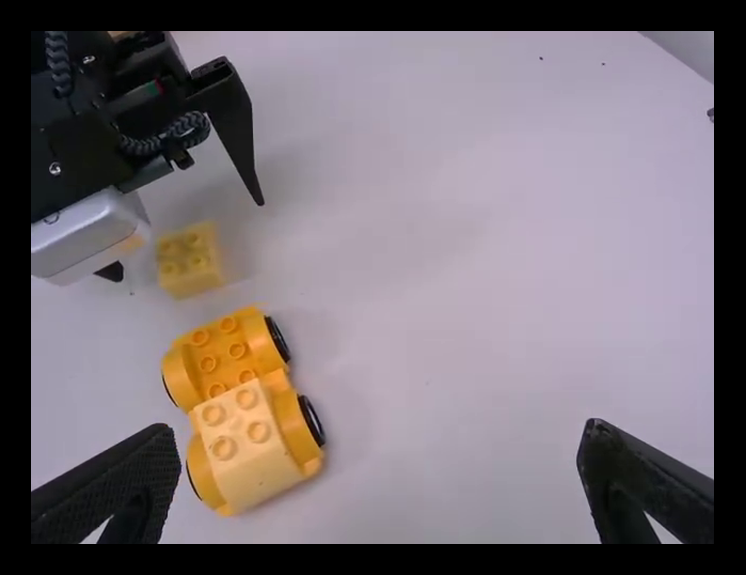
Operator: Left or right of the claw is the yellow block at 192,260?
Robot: left
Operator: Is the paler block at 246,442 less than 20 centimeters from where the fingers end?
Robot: yes
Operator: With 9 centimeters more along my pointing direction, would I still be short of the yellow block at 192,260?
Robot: yes
